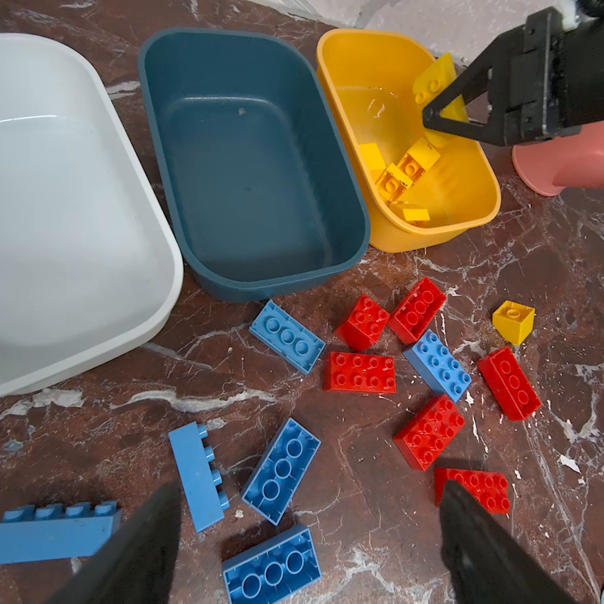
> Coming at the yellow brick at pixel (515, 316) from the side opposite the gripper: is that from the left or right in the image?
right
> If I crop a thin strip at a time from the left side, which of the yellow brick at pixel (515, 316) or the blue brick at pixel (272, 483) stays in the picture longer?
the yellow brick
> Which way should the camera pan to push the blue lego at pixel (50, 532) out of the frame as quickly as possible: left or right?
right
> In a coordinate system for this image where y increases upward, would the blue brick at pixel (272, 483) get a higher y value than the yellow brick at pixel (515, 316)?
no
> Starting at the blue brick at pixel (272, 483) and applying the offset to the blue lego at pixel (50, 532) twice, on which side of the blue lego at pixel (50, 532) do you land, left or right?
left
